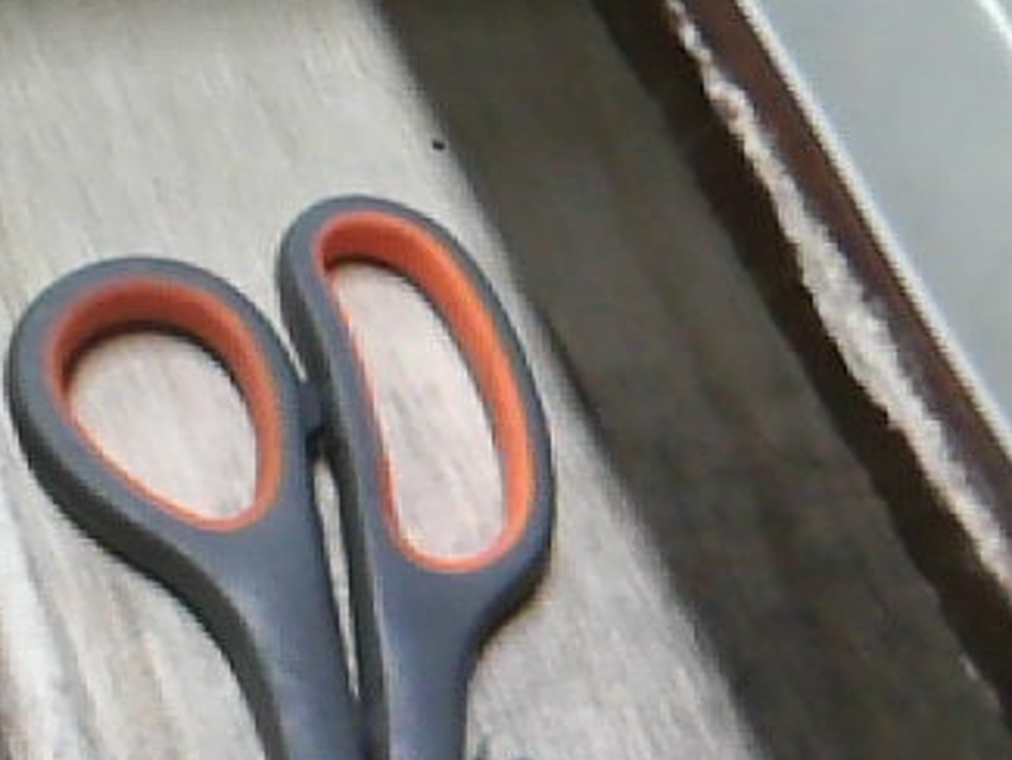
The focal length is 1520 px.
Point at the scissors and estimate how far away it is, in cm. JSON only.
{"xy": [353, 749], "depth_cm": 20.3}
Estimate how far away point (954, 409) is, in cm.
15.6
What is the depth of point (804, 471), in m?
0.257
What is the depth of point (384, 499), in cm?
22.0
